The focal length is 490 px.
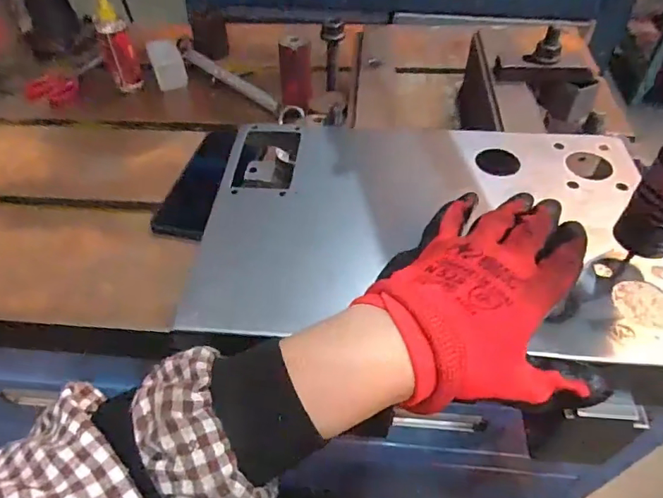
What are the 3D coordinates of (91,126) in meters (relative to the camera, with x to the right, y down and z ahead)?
(-0.320, -0.163, 0.634)

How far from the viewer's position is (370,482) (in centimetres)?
73.8

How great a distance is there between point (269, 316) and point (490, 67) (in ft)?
1.369

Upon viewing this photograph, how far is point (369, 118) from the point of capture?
0.483 meters

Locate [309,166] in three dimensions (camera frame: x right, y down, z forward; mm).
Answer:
(-17, -64, 374)

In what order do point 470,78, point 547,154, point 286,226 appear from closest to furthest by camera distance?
1. point 286,226
2. point 547,154
3. point 470,78

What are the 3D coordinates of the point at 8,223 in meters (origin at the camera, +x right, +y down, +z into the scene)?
(-0.348, -0.027, 0.511)

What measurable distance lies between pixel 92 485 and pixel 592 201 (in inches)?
13.35

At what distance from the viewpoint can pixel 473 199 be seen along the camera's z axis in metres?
0.320

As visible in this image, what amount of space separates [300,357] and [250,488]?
0.058m

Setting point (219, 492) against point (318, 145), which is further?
point (318, 145)

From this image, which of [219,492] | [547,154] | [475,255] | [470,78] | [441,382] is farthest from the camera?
[470,78]

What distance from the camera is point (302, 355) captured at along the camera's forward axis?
22.4cm

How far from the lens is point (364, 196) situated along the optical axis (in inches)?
13.92

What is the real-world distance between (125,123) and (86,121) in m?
0.050

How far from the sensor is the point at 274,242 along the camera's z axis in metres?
0.328

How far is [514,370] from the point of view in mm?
242

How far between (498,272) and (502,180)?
0.130 m

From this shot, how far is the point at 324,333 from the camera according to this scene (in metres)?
0.230

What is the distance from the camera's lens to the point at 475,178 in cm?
35.8

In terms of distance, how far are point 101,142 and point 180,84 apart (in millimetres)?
141

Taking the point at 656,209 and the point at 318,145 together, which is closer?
the point at 656,209
